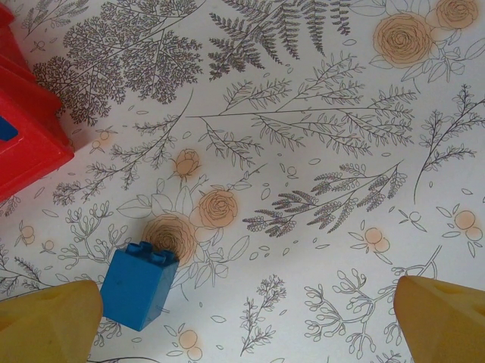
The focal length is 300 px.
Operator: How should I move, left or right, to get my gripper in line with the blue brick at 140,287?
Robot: Left
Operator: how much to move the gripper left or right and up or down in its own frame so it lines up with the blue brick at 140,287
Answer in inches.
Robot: 2 inches to the left, 2 inches down
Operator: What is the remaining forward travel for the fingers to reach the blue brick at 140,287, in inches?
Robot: 2 inches
